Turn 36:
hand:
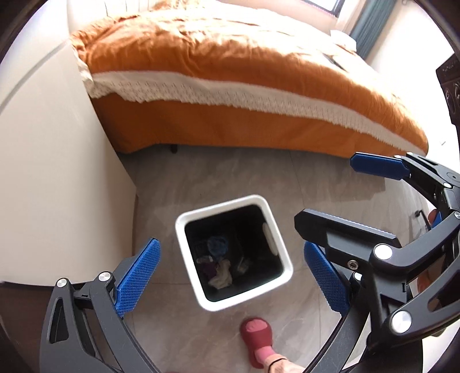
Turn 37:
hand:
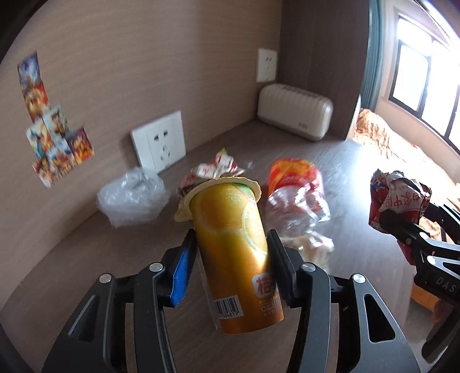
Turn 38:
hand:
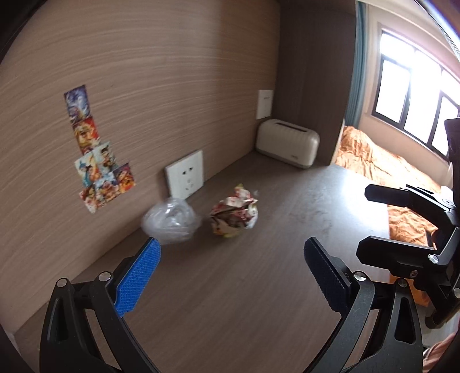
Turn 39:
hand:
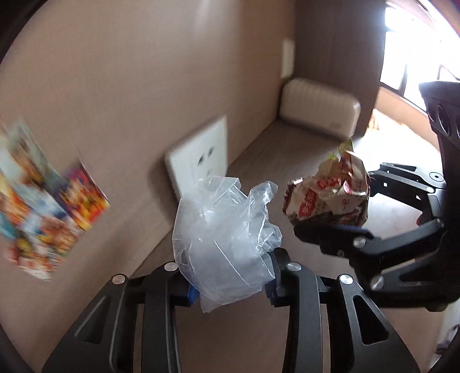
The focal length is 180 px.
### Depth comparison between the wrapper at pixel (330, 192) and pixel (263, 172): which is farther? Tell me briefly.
Pixel (263, 172), by depth.

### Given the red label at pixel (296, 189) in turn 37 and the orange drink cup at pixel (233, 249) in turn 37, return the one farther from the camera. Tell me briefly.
The red label, I'd say.

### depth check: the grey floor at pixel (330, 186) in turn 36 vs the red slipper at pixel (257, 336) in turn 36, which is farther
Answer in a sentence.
The grey floor is further away.

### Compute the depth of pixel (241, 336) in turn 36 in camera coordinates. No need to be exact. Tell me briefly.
48 centimetres or so.

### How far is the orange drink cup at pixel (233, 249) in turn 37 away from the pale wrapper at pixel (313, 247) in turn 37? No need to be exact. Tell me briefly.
Looks like 9 centimetres.

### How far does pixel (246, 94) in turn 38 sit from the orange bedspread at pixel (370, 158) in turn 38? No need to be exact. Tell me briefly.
Roughly 148 centimetres in a straight line.

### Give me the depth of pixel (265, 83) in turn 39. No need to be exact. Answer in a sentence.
That's 24 centimetres.

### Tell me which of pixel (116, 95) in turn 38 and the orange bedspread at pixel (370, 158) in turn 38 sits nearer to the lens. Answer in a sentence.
Pixel (116, 95) in turn 38 is nearer the lens.

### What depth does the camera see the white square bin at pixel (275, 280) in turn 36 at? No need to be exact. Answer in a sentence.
Its depth is about 33 centimetres.

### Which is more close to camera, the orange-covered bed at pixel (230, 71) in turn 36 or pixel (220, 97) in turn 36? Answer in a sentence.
The orange-covered bed at pixel (230, 71) in turn 36 sits closer.

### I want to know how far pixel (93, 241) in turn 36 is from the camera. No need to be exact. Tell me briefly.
Somewhere near 26 centimetres.

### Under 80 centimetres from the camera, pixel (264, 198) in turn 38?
Yep

